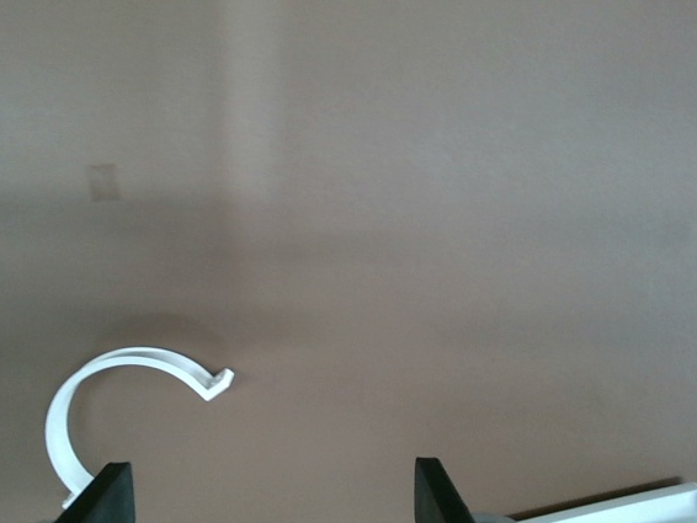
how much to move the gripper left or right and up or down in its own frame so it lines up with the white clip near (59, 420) Move 21.0 centimetres left and 7.7 centimetres down.
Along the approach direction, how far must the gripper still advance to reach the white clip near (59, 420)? Approx. 25.2 centimetres.
